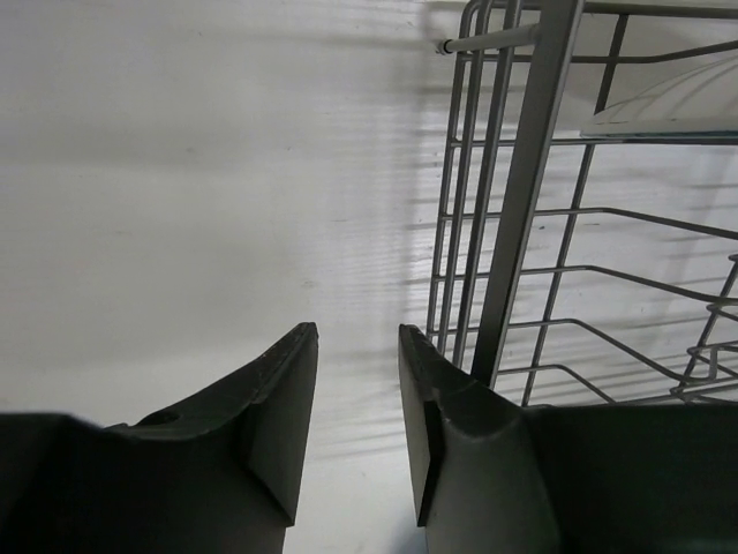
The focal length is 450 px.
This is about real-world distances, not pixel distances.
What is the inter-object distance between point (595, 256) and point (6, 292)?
0.28 m

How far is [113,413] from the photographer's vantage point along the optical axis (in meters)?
0.23

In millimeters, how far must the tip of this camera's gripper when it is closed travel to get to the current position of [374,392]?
124

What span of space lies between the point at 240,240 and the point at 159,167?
43 mm

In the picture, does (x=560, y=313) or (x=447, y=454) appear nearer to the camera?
(x=447, y=454)

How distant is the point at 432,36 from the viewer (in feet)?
0.57

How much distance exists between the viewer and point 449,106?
18.9 cm

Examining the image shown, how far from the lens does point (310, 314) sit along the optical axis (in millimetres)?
227

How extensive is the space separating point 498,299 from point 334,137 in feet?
0.37

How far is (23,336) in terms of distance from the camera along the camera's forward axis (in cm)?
19.9

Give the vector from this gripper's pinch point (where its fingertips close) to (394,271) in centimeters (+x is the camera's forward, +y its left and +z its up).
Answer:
(7.5, -1.7, 2.2)

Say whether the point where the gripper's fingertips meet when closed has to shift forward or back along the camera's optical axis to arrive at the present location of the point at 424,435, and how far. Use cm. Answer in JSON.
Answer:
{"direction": "back", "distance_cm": 6.8}

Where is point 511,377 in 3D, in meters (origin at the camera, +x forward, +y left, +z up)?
(0.282, -0.087, -0.059)

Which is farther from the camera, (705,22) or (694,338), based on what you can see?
(694,338)

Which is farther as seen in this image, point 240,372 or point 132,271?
point 132,271

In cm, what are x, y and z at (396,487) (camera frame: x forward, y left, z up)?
(31.4, -1.7, -14.3)

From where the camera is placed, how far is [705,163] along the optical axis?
232 mm

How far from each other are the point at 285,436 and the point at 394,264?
130 millimetres

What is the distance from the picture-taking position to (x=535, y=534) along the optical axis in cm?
3.7

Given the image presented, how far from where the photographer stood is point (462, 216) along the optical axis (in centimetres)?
20.9

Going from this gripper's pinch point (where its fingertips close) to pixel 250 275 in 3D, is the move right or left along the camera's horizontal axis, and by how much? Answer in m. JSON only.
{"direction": "left", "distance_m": 0.050}

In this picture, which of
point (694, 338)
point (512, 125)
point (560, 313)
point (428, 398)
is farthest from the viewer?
point (694, 338)

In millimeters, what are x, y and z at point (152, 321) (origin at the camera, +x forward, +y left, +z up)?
(210, 103, -18)

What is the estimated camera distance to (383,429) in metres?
0.28

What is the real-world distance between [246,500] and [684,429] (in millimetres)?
65

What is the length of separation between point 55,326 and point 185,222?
7.8cm

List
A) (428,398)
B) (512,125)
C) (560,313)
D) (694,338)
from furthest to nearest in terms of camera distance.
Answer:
1. (694,338)
2. (560,313)
3. (512,125)
4. (428,398)
